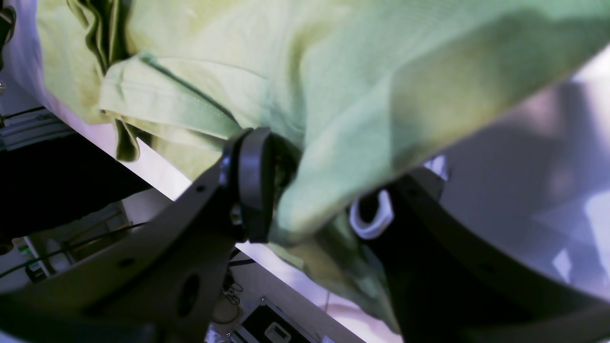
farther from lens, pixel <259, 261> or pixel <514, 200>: pixel <259, 261>
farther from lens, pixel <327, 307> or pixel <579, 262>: pixel <327, 307>
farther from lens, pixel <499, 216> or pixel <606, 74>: pixel <499, 216>
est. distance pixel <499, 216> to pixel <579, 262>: 0.025 m
